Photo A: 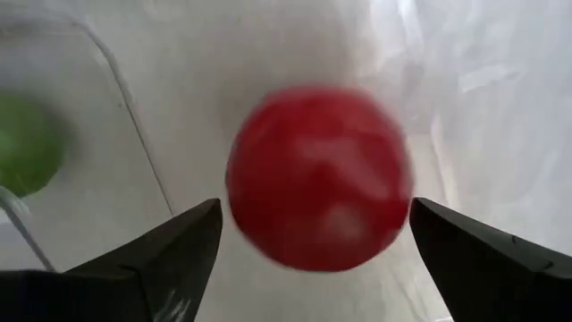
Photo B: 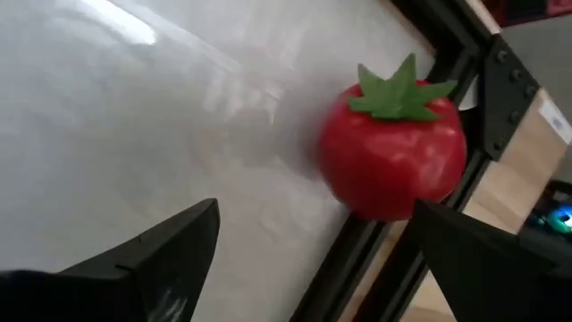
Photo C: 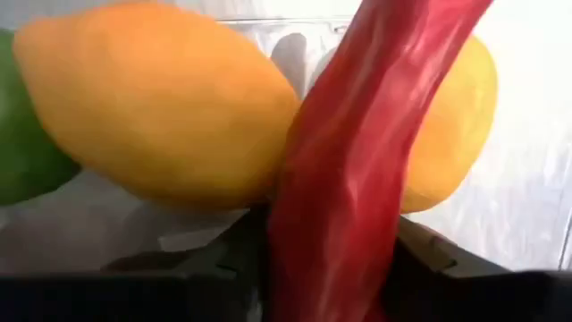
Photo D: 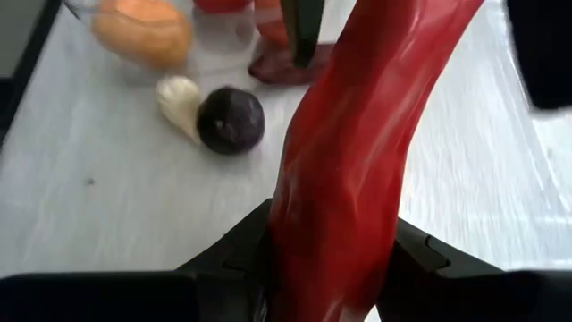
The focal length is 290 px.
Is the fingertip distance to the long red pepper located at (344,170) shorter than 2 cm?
nope
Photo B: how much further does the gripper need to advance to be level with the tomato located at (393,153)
Looks like 1.6 cm.
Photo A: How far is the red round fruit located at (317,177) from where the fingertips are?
About 2.2 cm from the red round fruit located at (317,177).
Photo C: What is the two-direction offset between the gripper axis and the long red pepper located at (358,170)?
Jog 0.5 cm to the right and 3.1 cm up.
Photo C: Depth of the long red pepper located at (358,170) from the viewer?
Maybe 6.5 cm.
